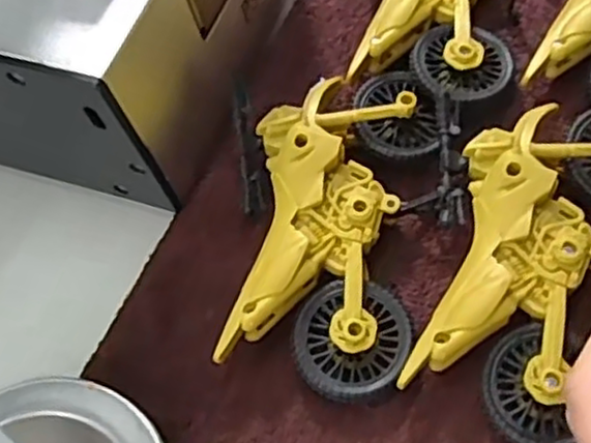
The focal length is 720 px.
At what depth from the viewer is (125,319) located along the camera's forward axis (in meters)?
0.246

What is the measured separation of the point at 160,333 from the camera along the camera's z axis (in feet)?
0.800

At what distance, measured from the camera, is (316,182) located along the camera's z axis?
240 millimetres

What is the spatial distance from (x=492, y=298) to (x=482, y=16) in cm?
12.9

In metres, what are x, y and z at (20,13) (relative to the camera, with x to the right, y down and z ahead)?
(-0.081, -0.061, 0.218)

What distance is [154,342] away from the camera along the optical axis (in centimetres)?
24.3

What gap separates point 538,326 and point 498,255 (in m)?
0.025

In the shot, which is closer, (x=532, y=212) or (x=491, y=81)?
(x=532, y=212)

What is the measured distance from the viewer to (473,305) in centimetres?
21.3

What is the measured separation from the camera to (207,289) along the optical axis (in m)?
0.252

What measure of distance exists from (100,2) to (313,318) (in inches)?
4.55

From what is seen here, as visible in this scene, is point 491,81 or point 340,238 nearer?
point 340,238

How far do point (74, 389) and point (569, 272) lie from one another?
154mm

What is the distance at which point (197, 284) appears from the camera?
0.253 metres

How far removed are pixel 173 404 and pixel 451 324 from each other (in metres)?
0.092

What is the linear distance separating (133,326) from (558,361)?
13.7cm

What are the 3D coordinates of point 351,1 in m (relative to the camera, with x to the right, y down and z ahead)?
(0.024, -0.092, 0.300)

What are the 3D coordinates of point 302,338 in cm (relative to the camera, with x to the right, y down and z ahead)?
(0.3, 3.7, 22.7)

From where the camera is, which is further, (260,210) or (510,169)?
(260,210)

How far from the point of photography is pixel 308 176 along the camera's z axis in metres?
0.241

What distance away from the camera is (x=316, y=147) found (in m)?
0.242
